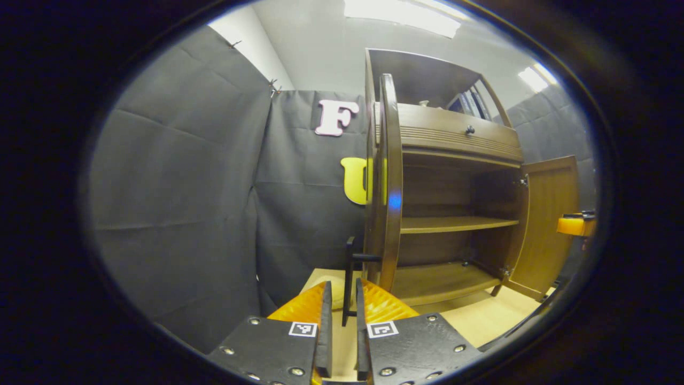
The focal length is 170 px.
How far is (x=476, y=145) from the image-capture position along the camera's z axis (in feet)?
1.231

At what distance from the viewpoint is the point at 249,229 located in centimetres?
82.5

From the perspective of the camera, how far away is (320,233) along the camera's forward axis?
1.009 m

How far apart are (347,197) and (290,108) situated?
819 mm

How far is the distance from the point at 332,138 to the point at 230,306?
1239 mm

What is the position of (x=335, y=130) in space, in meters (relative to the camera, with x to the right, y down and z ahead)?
(-0.036, -0.479, 1.048)

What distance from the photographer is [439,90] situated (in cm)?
62.3

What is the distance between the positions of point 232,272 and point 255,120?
1.005 metres

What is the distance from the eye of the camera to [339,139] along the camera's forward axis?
1.054 metres

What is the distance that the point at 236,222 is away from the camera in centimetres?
72.9

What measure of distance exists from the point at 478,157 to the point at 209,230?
102.4cm

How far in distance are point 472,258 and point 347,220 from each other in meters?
0.784

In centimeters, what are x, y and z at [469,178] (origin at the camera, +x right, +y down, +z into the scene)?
(67.6, -9.8, 71.0)

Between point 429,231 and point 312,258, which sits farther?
point 312,258

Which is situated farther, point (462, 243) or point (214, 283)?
point (462, 243)

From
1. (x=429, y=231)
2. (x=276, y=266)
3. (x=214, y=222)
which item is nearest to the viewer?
(x=429, y=231)

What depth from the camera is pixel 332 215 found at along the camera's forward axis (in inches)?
40.24

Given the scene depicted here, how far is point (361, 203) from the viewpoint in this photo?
1.038 meters

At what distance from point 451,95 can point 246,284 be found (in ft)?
5.175

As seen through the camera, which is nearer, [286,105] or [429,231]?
[429,231]

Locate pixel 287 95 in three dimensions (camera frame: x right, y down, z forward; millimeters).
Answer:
(-408, -850, 1043)

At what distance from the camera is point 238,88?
0.682 m

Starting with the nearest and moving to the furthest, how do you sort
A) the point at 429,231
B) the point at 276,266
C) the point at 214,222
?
the point at 429,231 → the point at 214,222 → the point at 276,266
